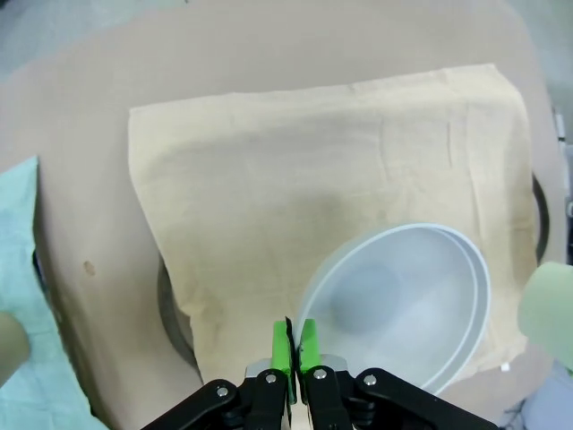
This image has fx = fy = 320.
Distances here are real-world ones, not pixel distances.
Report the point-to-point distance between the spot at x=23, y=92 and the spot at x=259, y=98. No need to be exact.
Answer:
238 millimetres.
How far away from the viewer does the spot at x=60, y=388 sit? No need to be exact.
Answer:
252 millimetres.
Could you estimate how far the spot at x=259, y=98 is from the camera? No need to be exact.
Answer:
274 millimetres.
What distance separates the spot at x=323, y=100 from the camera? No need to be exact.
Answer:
282 millimetres.
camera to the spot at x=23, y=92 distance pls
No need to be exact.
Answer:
227 millimetres.
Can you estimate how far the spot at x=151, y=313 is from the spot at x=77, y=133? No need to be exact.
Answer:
182 millimetres.
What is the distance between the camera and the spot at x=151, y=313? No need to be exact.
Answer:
281 millimetres.
